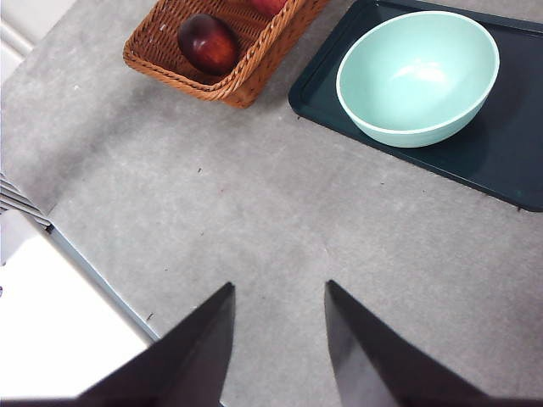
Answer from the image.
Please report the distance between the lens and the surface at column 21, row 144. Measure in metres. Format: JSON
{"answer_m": 0.562}
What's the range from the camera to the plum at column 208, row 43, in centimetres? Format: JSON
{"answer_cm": 41.5}
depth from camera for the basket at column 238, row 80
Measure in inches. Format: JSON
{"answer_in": 14.3}
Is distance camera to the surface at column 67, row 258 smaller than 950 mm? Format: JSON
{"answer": true}
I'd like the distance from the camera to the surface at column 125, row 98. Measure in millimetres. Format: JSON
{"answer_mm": 517}
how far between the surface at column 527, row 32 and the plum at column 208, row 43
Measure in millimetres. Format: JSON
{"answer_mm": 307}
